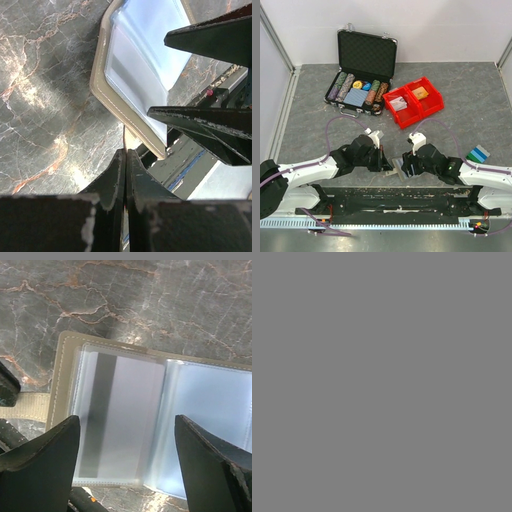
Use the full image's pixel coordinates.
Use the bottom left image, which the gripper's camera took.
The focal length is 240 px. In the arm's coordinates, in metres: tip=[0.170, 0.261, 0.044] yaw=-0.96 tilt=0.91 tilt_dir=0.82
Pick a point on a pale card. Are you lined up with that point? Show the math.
Pale card: at (123, 408)
Spot straight below the gripper: (133, 417)
Offset right in the image ≈ -0.007 m
Offset up in the image ≈ 0.006 m
Image right, in the arm's axes = (cos(yaw), sin(yaw)) = (cos(-0.96), sin(-0.96)) = (0.574, -0.819)
Image up, in the arm's axes = (-sin(yaw), cos(yaw)) = (0.819, 0.574)
Move = offset right × image right + offset up × image up = -0.007 × (0.574, -0.819) + 0.006 × (0.819, 0.574) = (0.001, 0.009) m
Goal = tip + move = (0.170, 0.261) + (0.001, 0.009) = (0.171, 0.270) m
Length of the move = √(0.001² + 0.009²) = 0.009 m
Lined up (within 0.02 m)? 0.009 < 0.02, so yes
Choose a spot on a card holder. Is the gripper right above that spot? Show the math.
Card holder: at (219, 408)
Spot straight below the gripper: (133, 417)
Offset right in the image ≈ 0.057 m
Offset up in the image ≈ 0.006 m
Image right, in the arm's axes = (cos(yaw), sin(yaw)) = (cos(-0.96), sin(-0.96)) = (0.574, -0.819)
Image up, in the arm's axes = (-sin(yaw), cos(yaw)) = (0.819, 0.574)
Move = offset right × image right + offset up × image up = 0.057 × (0.574, -0.819) + 0.006 × (0.819, 0.574) = (0.038, -0.043) m
Goal = tip + move = (0.170, 0.261) + (0.038, -0.043) = (0.208, 0.218) m
Length of the move = √(0.038² + (-0.043)²) = 0.057 m
Lined up (within 0.02 m)? 0.057 ≥ 0.02, so no
